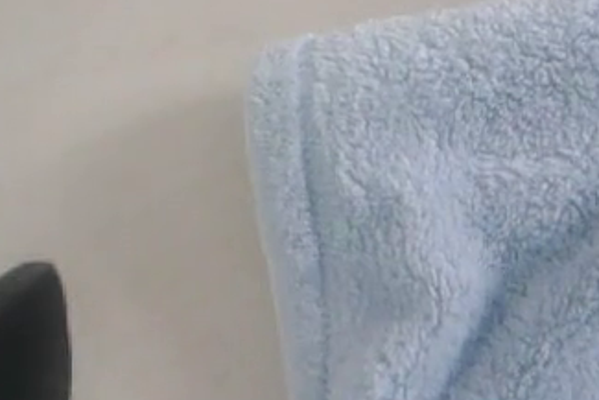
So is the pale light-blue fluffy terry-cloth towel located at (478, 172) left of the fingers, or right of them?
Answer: right
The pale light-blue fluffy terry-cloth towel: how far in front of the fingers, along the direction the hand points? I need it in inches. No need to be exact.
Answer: roughly 4 inches
